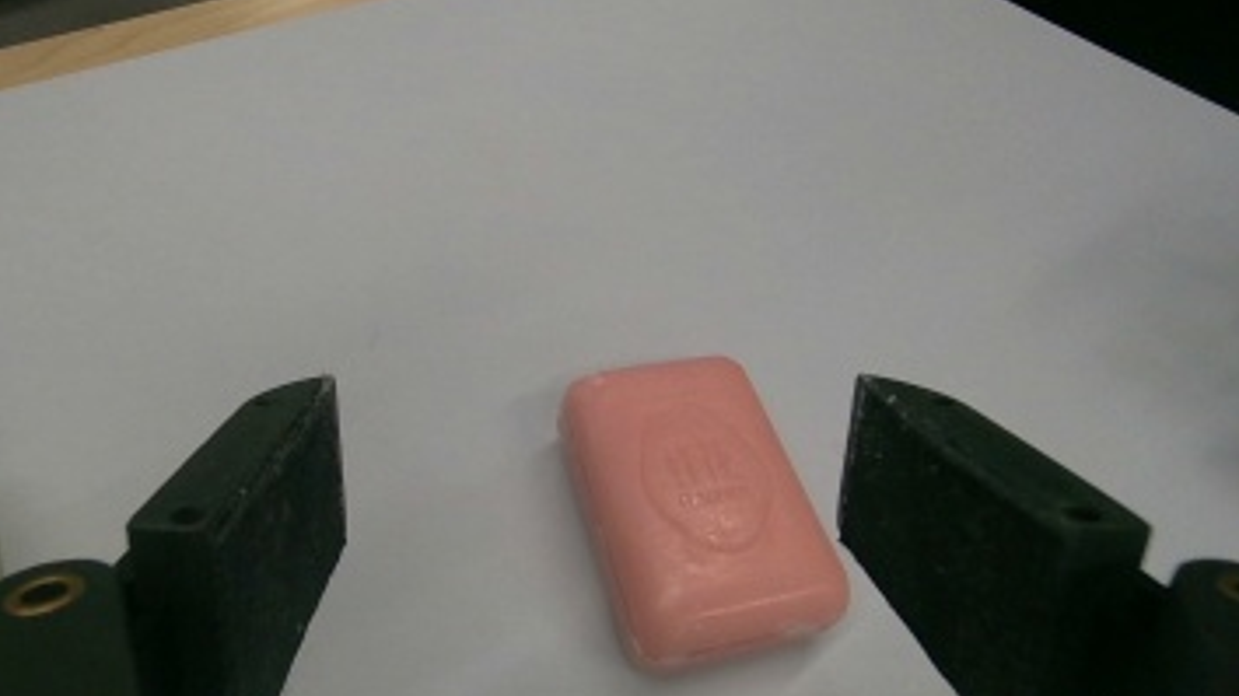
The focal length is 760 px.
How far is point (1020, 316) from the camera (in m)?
0.27
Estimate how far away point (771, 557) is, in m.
0.18
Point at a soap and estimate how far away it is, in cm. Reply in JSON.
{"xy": [694, 505], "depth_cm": 18.2}
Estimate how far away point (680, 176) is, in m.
0.30
